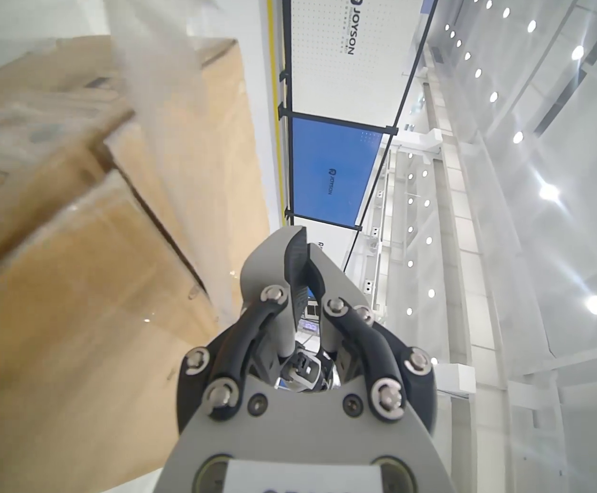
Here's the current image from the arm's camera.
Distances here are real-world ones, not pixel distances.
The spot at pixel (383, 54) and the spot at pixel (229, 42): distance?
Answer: 2.14 m.
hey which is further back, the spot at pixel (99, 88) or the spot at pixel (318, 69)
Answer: The spot at pixel (318, 69).
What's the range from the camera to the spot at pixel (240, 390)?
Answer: 0.06 m.
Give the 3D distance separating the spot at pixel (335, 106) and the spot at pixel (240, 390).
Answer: 2.42 m.
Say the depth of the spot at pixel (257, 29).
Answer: 1.49 m.
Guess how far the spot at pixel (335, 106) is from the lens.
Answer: 2.05 m.
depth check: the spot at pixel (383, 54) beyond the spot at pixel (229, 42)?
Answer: Yes.
